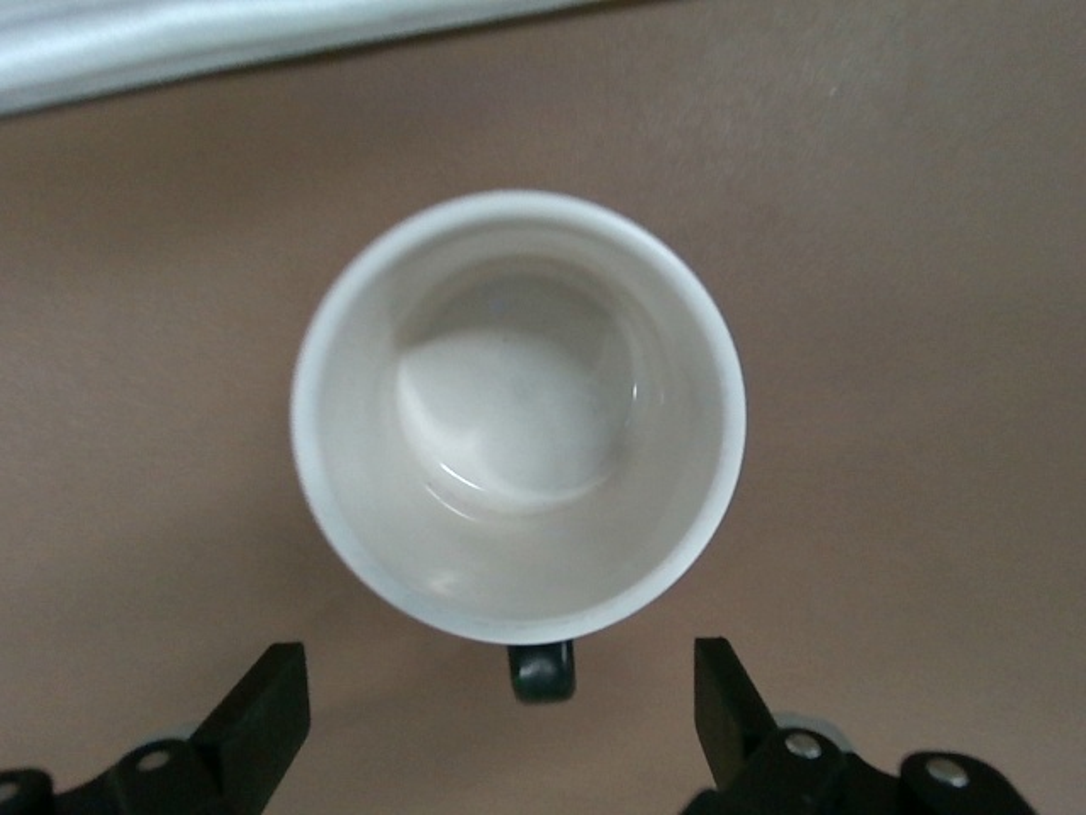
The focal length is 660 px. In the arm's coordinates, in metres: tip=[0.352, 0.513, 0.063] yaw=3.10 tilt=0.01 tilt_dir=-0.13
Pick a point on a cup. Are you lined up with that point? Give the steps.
Cup: at (518, 406)
Where the gripper would land: (508, 613)
Offset right in the image: about 0.002 m
Offset up in the image: about 0.054 m
Image right, in the arm's axes = (cos(yaw), sin(yaw)) = (cos(3.10), sin(3.10)) = (-0.999, 0.042)
Image up, in the arm's axes = (-sin(yaw), cos(yaw)) = (-0.042, -0.999)
Move = offset right * image right + offset up * image up = 0.002 * (-0.999, 0.042) + 0.054 * (-0.042, -0.999) = (-0.004, -0.054) m
Goal = tip + move = (0.352, 0.513) + (-0.004, -0.054) = (0.348, 0.459) m
Distance to move = sqrt((-0.004)^2 + (-0.054)^2) = 0.054 m
Lined up (within 0.02 m)? 0.054 >= 0.02, so no
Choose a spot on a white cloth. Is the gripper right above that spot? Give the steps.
White cloth: at (65, 50)
Where the gripper would land: (508, 613)
Offset right in the image: about -0.133 m
Offset up in the image: about 0.166 m
Image right, in the arm's axes = (cos(yaw), sin(yaw)) = (cos(3.10), sin(3.10)) = (-0.999, 0.042)
Image up, in the arm's axes = (-sin(yaw), cos(yaw)) = (-0.042, -0.999)
Move = offset right * image right + offset up * image up = -0.133 * (-0.999, 0.042) + 0.166 * (-0.042, -0.999) = (0.126, -0.171) m
Goal = tip + move = (0.352, 0.513) + (0.126, -0.171) = (0.478, 0.342) m
Distance to move = sqrt(0.126^2 + (-0.171)^2) = 0.212 m
Lined up (within 0.02 m)? 0.212 >= 0.02, so no
